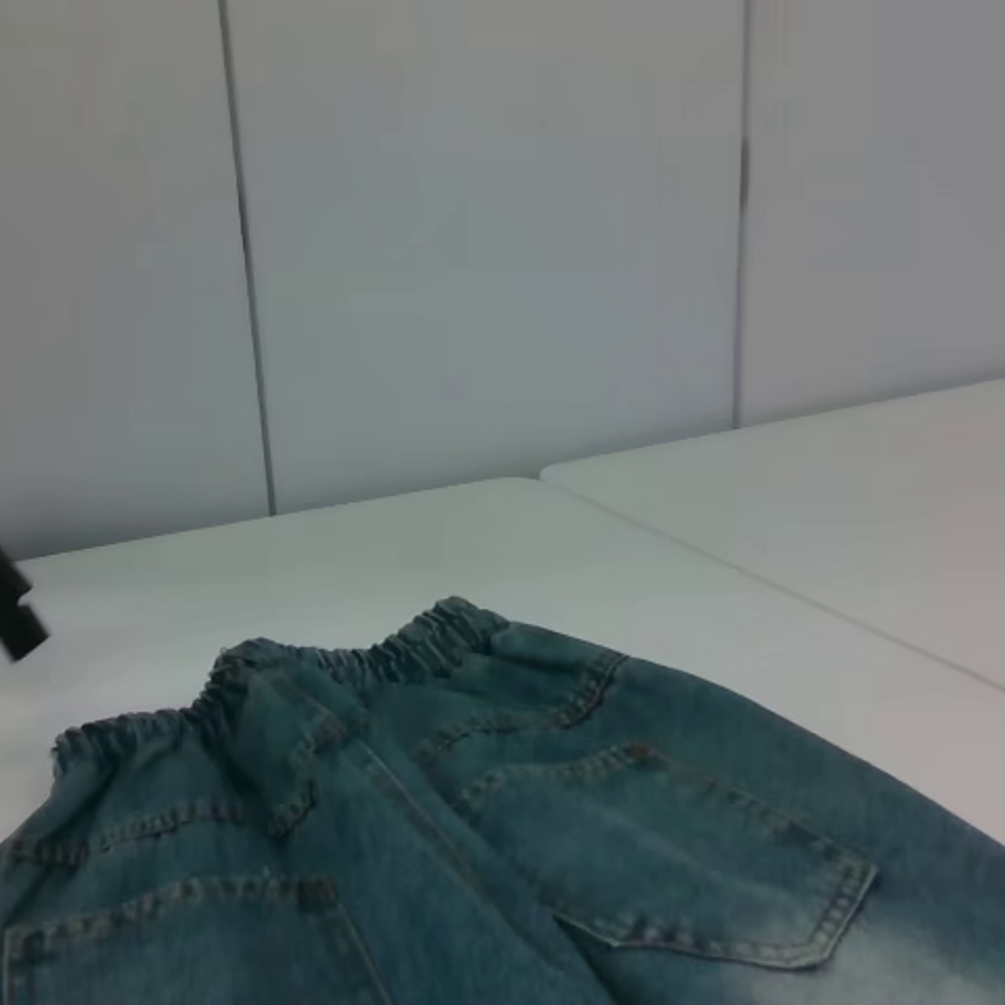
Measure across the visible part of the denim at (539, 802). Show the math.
True span ≈ 31.6 cm
Edge pixels: (47, 802), (930, 802)
Span in the image = 930 − 47 = 883 px
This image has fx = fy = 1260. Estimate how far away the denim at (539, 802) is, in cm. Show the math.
Distance = focal length × true span ÷ span in the image = 1260 × 31.6 ÷ 883 = 45.1 cm
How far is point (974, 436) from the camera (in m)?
0.93
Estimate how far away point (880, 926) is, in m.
0.39
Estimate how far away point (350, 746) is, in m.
0.46
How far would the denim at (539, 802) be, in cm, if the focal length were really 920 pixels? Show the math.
Distance = focal length × true span ÷ span in the image = 920 × 31.6 ÷ 883 = 32.9 cm
